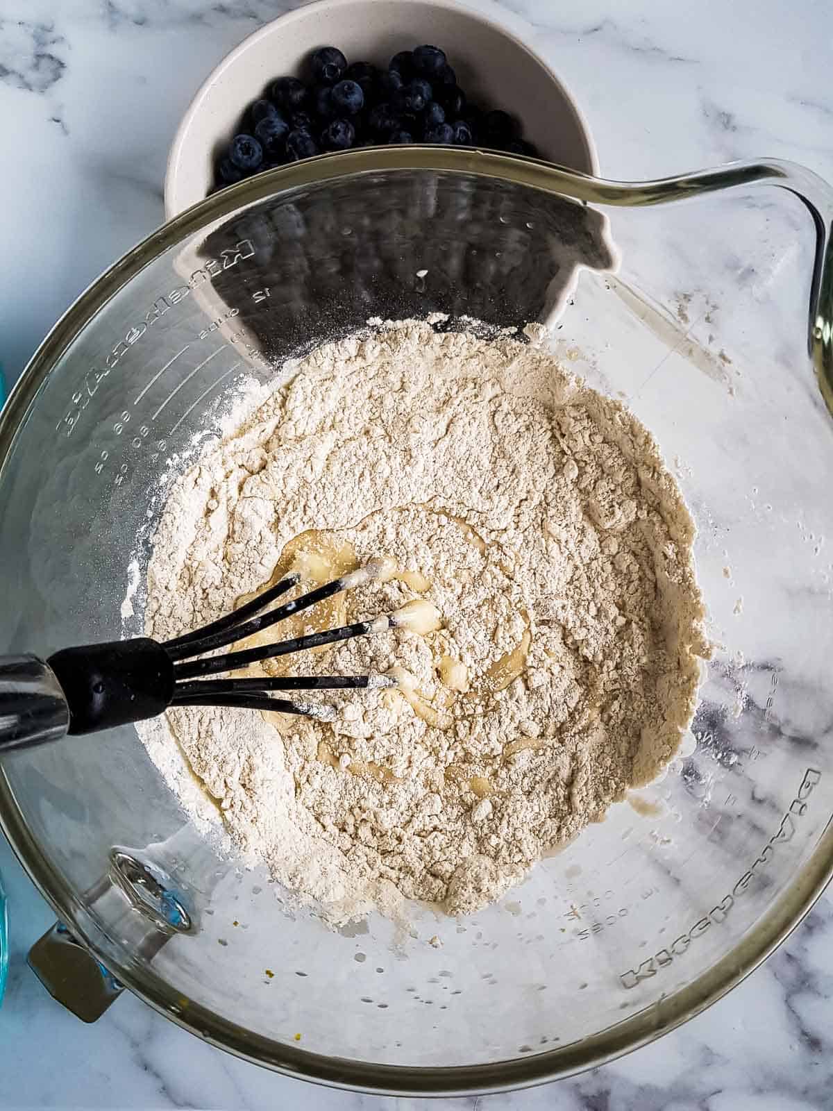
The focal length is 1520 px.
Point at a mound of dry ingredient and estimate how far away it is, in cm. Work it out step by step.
Location: (498, 583)
Opposite edges: (396, 912), (466, 335)
Span in the image = √((466 - 396)² + (912 - 335)²) = 581 px
Real span ≈ 19.2 cm
Depth = focal length × real span / span in the image = 1520 × 19.2 / 581 = 50.2 cm
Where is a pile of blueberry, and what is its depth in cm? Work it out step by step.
Location: (364, 112)
Opposite edges: (232, 139), (512, 117)
Span in the image = √((512 - 232)² + (139 - 117)²) = 281 px
Real span ≈ 10.0 cm
Depth = focal length × real span / span in the image = 1520 × 10.0 / 281 = 54.1 cm
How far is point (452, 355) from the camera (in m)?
0.513
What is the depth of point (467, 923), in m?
0.498
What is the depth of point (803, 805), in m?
0.474
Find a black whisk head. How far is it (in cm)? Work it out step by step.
Location: (187, 664)
Opposite edges: (66, 697), (407, 620)
Span in the image = √((407 - 66)² + (697 - 620)²) = 350 px
Real span ≈ 10.6 cm
Depth = focal length × real span / span in the image = 1520 × 10.6 / 350 = 46.0 cm
